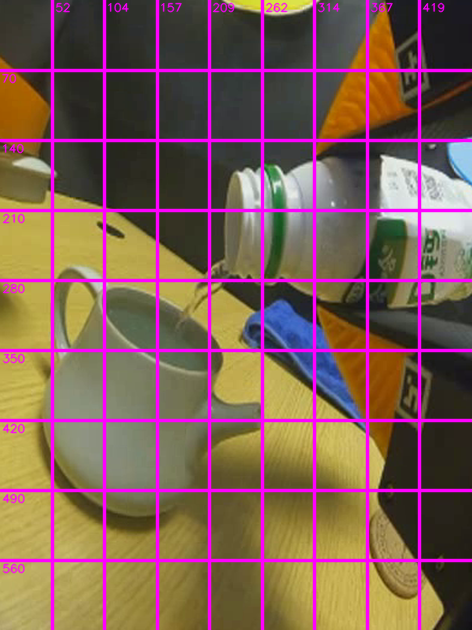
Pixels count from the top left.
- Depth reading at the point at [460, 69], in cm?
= 5.3
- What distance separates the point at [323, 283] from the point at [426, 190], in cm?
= 5.7
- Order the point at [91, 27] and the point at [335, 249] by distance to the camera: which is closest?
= point at [335, 249]
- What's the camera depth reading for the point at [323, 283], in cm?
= 12.5
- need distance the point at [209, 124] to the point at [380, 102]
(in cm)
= 59.8
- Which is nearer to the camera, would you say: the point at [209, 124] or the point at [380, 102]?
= point at [380, 102]
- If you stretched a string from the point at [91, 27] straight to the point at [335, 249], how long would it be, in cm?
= 87.4
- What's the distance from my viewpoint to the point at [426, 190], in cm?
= 12.3
